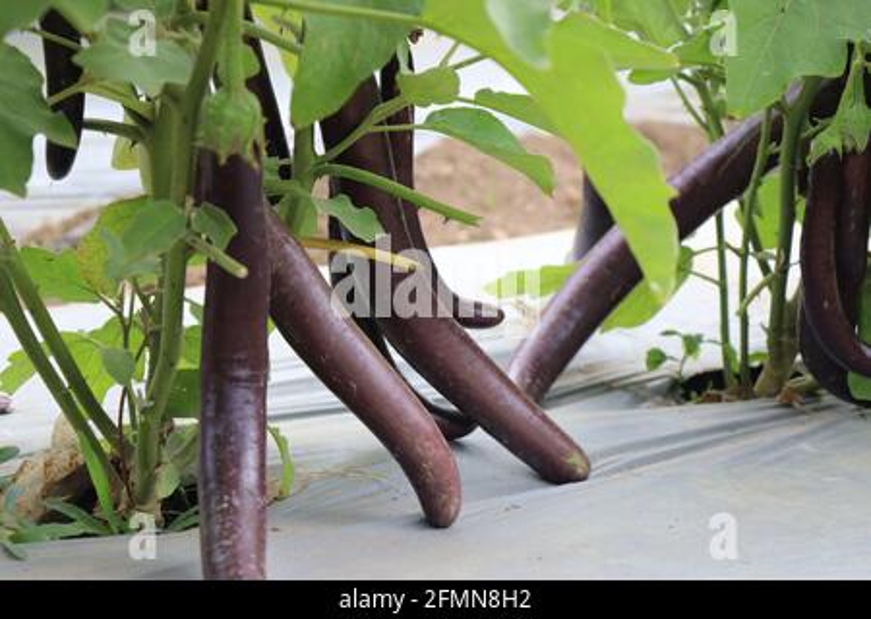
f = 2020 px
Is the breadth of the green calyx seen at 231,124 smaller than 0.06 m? Yes
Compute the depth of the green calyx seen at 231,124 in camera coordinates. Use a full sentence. The green calyx seen at 231,124 lies at roughly 1.2 m from the camera.
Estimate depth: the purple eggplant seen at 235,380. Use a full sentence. In camera coordinates, the purple eggplant seen at 235,380 has a depth of 1.2 m.
